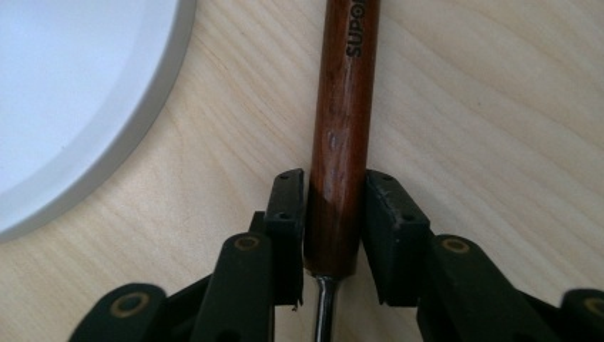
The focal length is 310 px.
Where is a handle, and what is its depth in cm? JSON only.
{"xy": [345, 107], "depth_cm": 8.2}
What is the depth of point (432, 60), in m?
0.12
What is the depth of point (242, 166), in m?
0.12
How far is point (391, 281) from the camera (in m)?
0.07
